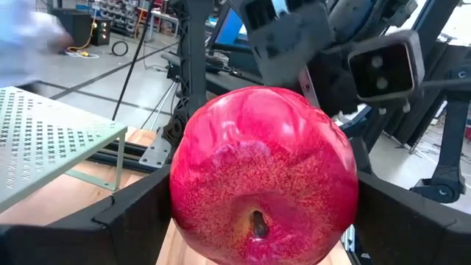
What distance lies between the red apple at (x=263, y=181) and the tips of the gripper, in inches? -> 1.4 inches
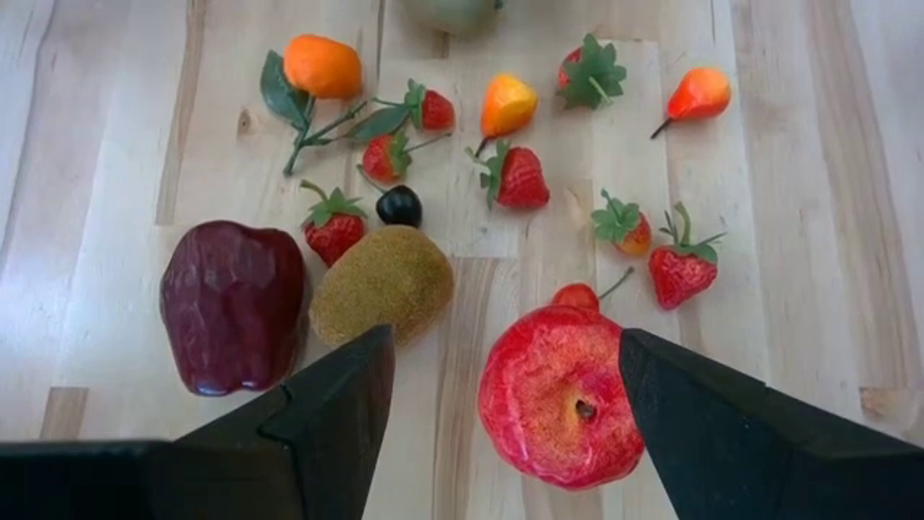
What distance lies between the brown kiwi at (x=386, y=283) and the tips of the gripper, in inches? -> 4.4 inches
